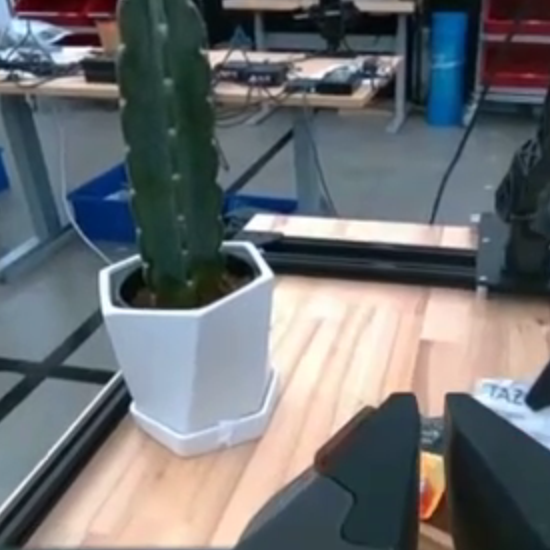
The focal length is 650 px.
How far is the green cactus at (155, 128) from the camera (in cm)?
43.1
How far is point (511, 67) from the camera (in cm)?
432.4
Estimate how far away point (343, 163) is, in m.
3.842
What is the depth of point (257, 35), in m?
4.348
